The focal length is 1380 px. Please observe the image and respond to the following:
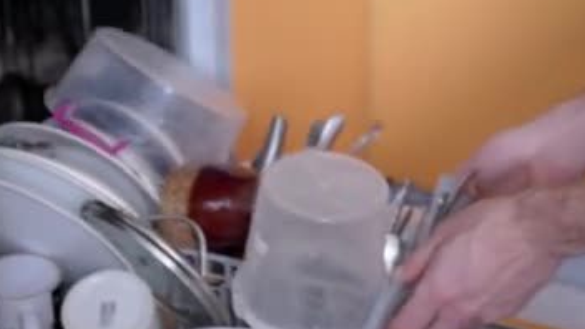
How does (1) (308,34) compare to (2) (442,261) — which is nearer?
(2) (442,261)

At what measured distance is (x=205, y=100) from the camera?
143 centimetres

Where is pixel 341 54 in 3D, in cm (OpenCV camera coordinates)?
(6, -14, 173)

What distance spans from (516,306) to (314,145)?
32 centimetres

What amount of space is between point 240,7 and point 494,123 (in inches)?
16.6

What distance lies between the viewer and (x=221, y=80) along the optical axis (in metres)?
1.51

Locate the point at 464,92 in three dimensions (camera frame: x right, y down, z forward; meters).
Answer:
(0.22, -0.09, 1.76)

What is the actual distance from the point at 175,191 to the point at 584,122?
37cm

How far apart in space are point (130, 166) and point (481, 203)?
376 millimetres

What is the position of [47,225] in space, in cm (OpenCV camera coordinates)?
(-21, 5, 119)

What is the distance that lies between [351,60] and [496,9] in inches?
7.7

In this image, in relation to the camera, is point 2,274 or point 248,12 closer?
point 2,274

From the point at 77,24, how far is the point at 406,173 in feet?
1.88

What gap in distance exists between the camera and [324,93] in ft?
5.67

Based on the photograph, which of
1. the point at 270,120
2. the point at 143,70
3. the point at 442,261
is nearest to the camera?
the point at 442,261

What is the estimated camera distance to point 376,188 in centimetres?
113

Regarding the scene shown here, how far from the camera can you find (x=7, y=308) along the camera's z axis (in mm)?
1144

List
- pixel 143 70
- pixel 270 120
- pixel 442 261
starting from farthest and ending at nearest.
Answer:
pixel 270 120
pixel 143 70
pixel 442 261

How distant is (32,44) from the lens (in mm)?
1415

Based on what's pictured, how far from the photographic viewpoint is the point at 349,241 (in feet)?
3.65

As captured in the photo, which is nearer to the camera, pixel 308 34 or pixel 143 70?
pixel 143 70

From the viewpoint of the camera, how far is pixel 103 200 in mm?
1194

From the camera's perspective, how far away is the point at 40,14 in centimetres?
141
